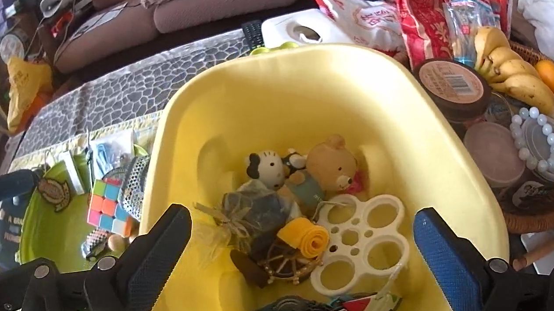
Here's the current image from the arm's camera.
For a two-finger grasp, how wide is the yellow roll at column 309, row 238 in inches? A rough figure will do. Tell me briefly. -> About 1 inch.
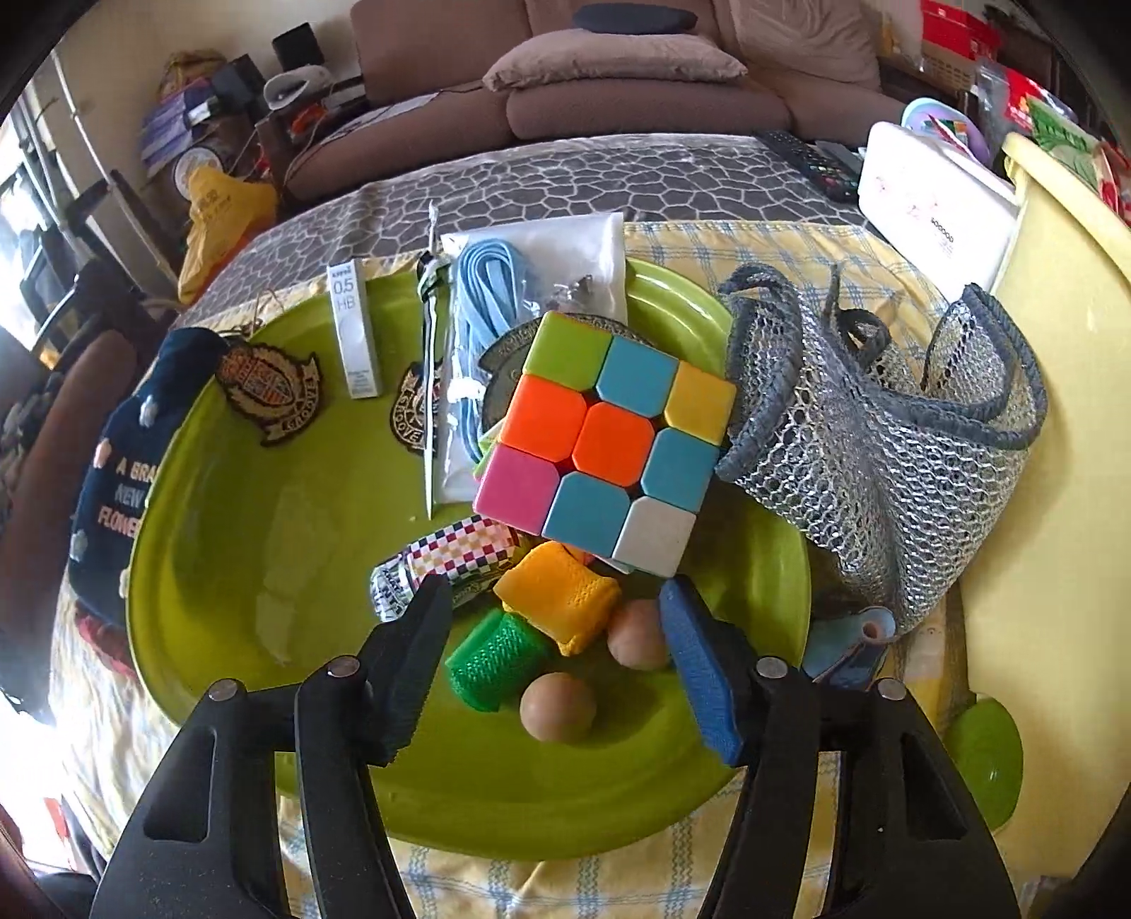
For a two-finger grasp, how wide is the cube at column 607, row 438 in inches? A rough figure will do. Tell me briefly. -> About 2 inches.
